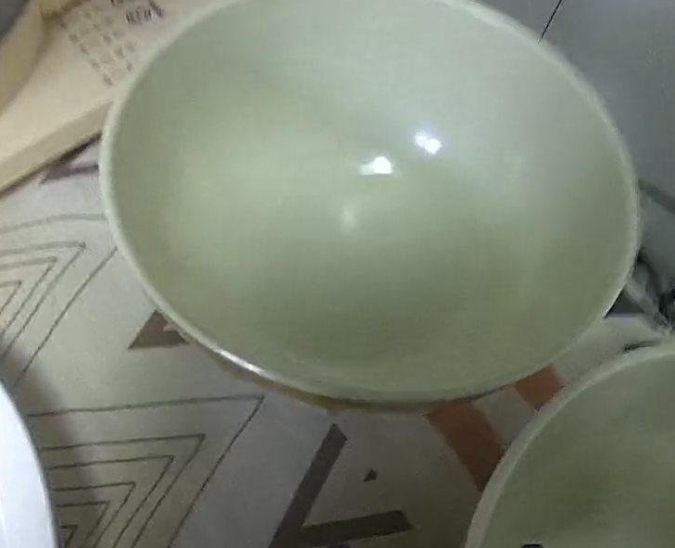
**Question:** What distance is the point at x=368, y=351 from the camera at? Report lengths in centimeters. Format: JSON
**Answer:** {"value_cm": 22.0}

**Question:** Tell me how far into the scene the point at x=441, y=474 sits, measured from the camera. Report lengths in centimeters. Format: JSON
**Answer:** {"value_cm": 21.3}

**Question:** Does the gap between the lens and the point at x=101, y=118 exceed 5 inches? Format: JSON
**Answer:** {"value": true}

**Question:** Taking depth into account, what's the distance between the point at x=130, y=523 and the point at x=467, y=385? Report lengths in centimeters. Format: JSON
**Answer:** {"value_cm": 11.4}

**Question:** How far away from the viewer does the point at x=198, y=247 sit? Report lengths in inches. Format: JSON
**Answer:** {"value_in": 8.7}

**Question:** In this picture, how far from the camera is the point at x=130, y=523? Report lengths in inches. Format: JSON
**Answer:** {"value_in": 7.7}

